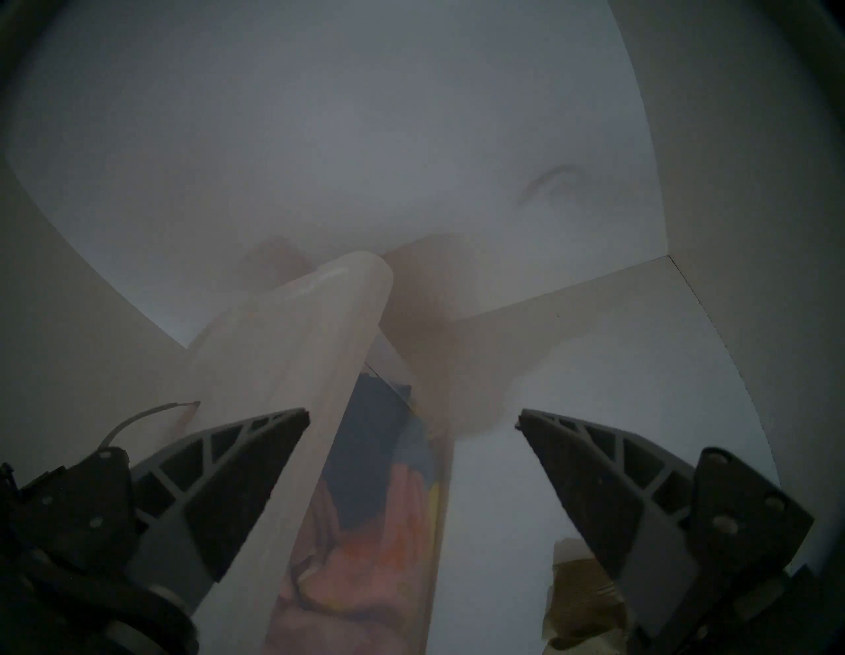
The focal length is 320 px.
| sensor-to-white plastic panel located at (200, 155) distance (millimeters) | 385 |
